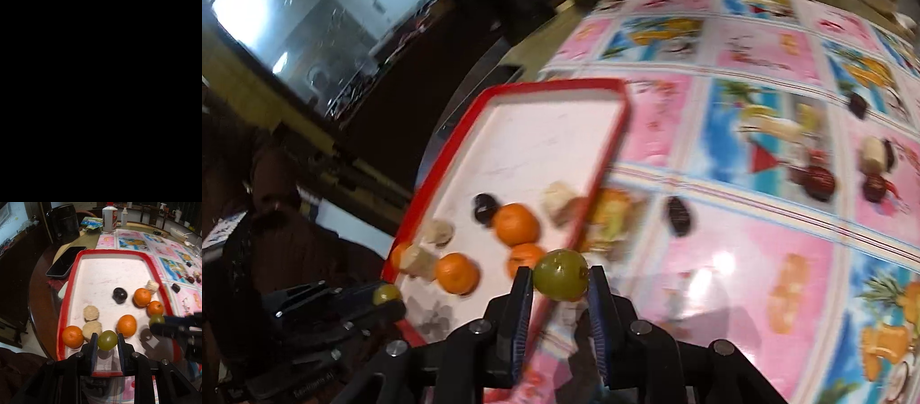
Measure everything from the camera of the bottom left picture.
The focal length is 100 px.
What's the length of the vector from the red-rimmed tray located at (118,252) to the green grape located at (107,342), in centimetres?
25 centimetres.
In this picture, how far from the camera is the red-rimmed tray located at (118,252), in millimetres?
251 millimetres.
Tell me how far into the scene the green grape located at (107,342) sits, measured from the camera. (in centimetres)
11 centimetres.
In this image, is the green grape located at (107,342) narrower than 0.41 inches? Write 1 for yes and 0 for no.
0
